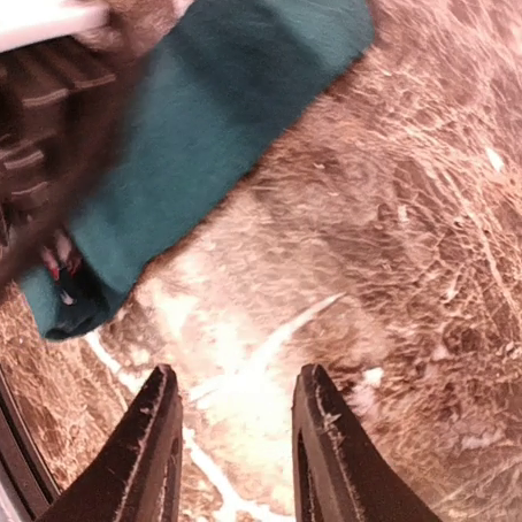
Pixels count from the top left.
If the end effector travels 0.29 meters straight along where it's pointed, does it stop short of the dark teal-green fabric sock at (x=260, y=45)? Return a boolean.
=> false
